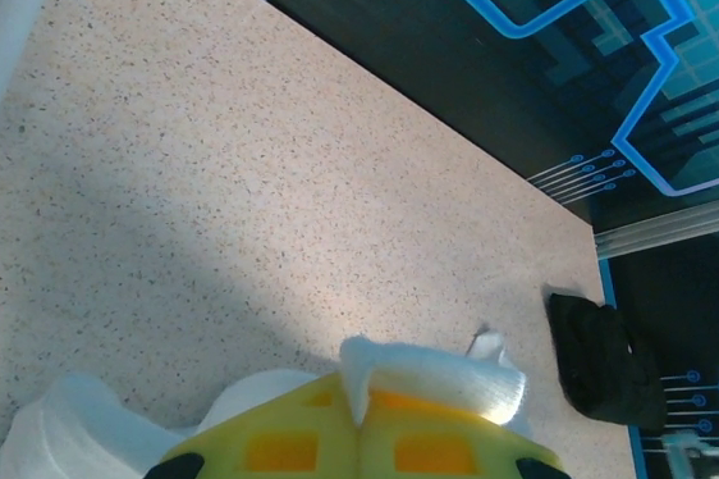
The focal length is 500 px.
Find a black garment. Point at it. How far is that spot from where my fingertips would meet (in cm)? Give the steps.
Where the fingertips would meet: at (358, 401), depth ≈ 9.3 cm
Black garment: at (609, 373), depth ≈ 66.8 cm
Forward = object depth − fingertip depth = 66.8 − 9.3 = 57.5 cm
Right of the fingertips ≈ 34.7 cm
Down from the fingertips ≈ 17.5 cm
Total distance = √(forward² + right² + down²) = √(57.5² + 34.7² + 17.5²) = 69.4 cm
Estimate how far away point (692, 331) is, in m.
0.812
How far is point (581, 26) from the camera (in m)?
0.536
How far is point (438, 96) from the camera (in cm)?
64.2
